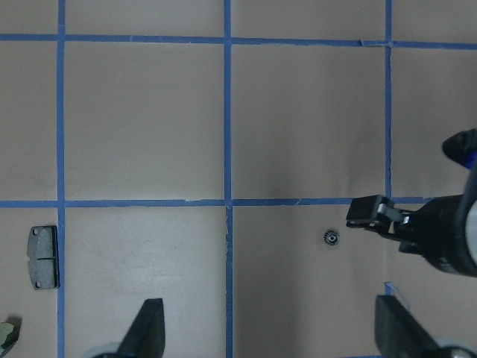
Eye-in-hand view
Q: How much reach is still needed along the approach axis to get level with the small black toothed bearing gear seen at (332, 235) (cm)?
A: 35.0
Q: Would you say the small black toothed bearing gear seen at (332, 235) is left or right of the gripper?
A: right
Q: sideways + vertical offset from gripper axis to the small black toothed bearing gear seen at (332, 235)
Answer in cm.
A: 12.1 right, 6.4 down
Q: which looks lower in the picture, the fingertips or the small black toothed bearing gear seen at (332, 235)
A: the fingertips
